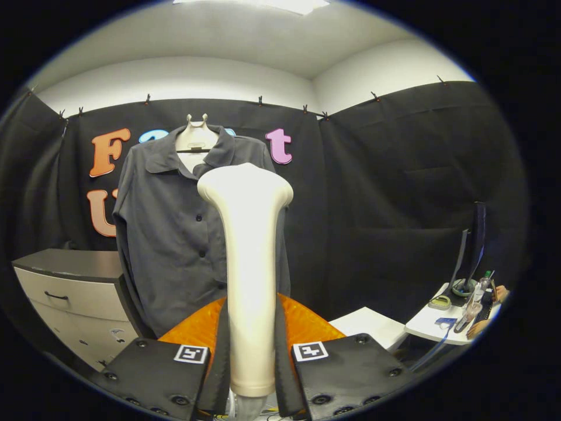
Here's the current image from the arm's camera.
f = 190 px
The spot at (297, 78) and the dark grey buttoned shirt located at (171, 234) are 93.0 inches apart.
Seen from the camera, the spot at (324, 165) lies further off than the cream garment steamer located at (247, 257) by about 51.2 inches.
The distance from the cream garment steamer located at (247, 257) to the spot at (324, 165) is 56.0 inches.
